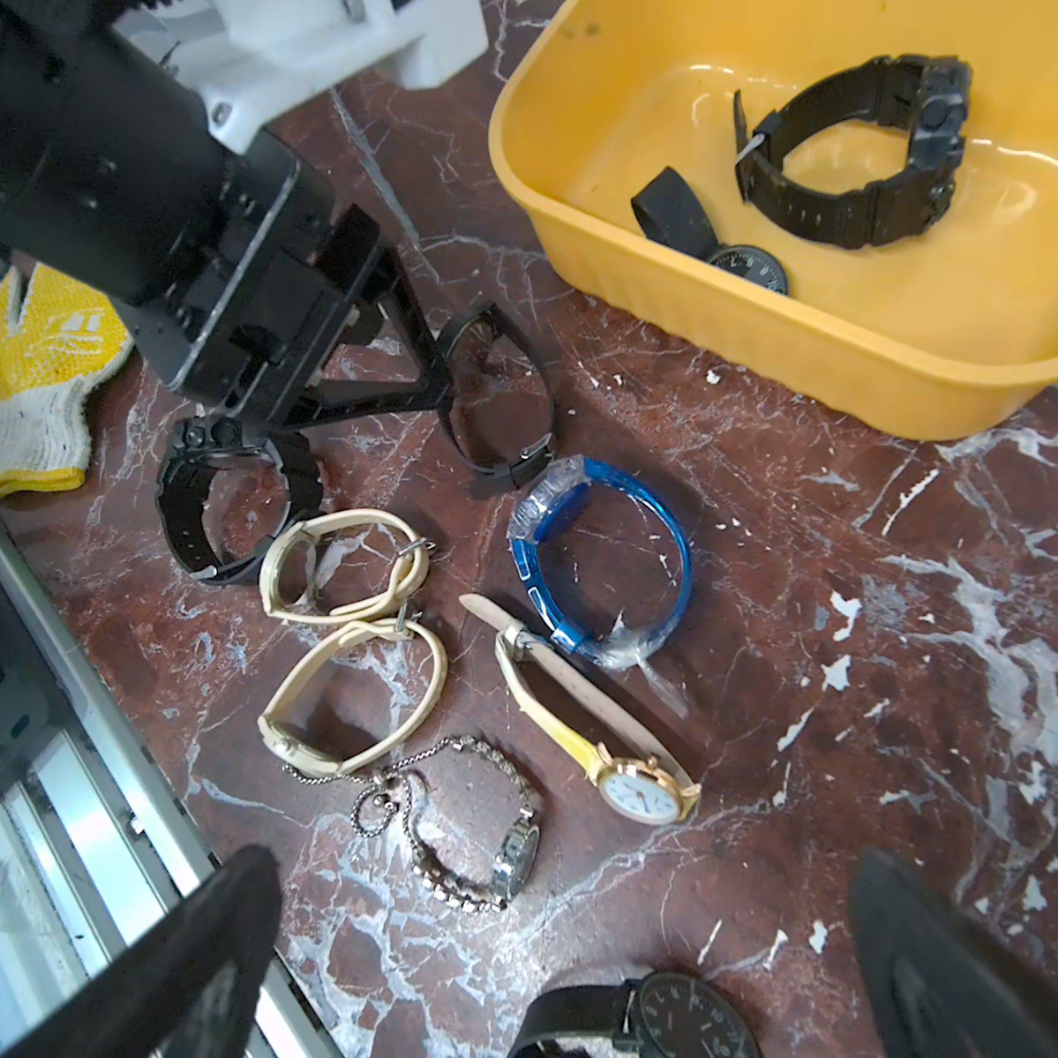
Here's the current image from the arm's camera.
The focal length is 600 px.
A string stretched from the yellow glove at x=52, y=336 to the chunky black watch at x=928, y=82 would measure 0.476 m.
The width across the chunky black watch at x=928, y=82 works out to 0.085 m.
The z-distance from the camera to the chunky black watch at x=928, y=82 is 0.223 m.
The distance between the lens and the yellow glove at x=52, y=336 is 0.368 m.
